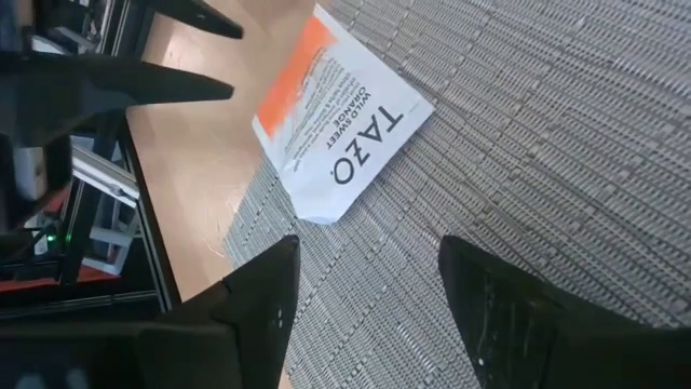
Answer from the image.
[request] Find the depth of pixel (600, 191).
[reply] approx. 91 mm
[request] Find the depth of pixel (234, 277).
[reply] approx. 74 mm
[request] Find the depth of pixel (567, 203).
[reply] approx. 95 mm
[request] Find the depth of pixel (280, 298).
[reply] approx. 78 mm
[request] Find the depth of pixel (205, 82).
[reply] approx. 148 mm
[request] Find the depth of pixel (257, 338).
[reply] approx. 65 mm
